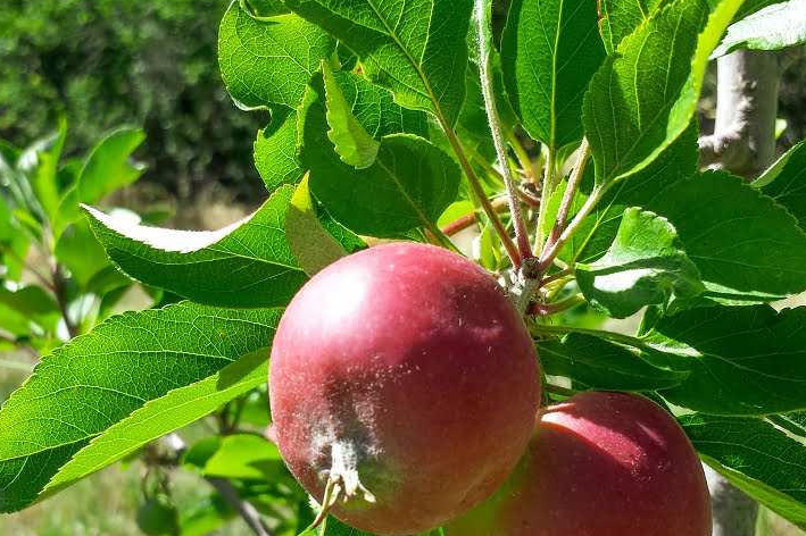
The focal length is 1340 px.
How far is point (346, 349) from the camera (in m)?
0.24
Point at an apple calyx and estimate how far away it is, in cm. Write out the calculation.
Pixel: (342, 479)
Opposite edges: (317, 526), (351, 443)
Size in pixels = √((351 − 317)² + (526 − 443)²) = 90 px
Actual size ≈ 1.6 cm
Depth = focal length × actual size ÷ size in pixels = 1340 × 1.6 ÷ 90 = 23.8 cm
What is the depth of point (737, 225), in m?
0.26
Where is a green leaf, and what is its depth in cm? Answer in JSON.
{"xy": [104, 394], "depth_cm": 29.3}
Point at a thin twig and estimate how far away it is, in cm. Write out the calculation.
Pixel: (500, 142)
Opposite edges: (478, 15), (518, 265)
Size in pixels = √((518 − 478)² + (265 − 15)²) = 253 px
Actual size ≈ 5.4 cm
Depth = focal length × actual size ÷ size in pixels = 1340 × 5.4 ÷ 253 = 28.6 cm
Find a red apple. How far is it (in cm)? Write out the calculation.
Pixel: (403, 386)
Opposite edges: (389, 534), (414, 243)
Size in pixels = √((414 − 389)² + (534 − 243)²) = 292 px
Actual size ≈ 5.2 cm
Depth = focal length × actual size ÷ size in pixels = 1340 × 5.2 ÷ 292 = 23.9 cm
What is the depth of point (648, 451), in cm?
26.4
